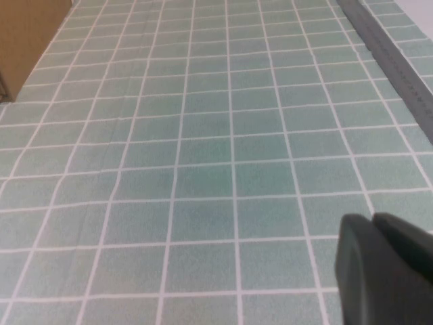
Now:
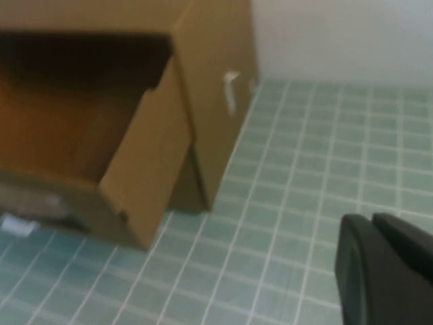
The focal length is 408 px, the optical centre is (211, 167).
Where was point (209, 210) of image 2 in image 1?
[12, 100]
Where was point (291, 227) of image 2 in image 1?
[116, 92]
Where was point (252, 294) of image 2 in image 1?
[68, 154]
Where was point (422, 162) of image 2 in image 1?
[249, 21]
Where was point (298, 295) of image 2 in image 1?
[127, 141]
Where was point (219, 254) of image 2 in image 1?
[25, 131]
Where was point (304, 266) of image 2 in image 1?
[133, 116]
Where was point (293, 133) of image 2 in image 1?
[115, 26]
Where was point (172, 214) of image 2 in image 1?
out of view
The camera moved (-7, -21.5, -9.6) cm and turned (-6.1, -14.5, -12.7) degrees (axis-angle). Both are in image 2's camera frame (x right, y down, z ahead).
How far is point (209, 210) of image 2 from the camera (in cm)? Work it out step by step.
Match in image 1: (12, 100)
Lens distortion: small
With the camera's turn undone = (12, 100) rotated by (6.1, 14.5, 12.7) degrees = (146, 32)
Shift in y = 32 - 210 = -178 px
Pixels from centre = 32 - 167 = -135 px
Depth = (focal length * move down - pixels from centre * move ahead) / shift = (408 * (-21.5) - (-135) * (-9.6)) / (-178) = (-8772 - 1296) / (-178) = -10068 / (-178) = 56.6 cm
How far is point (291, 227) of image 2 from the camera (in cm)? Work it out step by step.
Match in image 1: (116, 92)
Lens distortion: small
With the camera's turn undone = (116, 92) rotated by (6.1, 14.5, 12.7) degrees = (243, 40)
Shift in y = 40 - 227 = -187 px
Pixels from centre = 40 - 167 = -127 px
Depth = (focal length * move down - pixels from centre * move ahead) / shift = (408 * (-21.5) - (-127) * (-9.6)) / (-187) = (-8772 - 1219.2) / (-187) = -9991.2 / (-187) = 53.4 cm
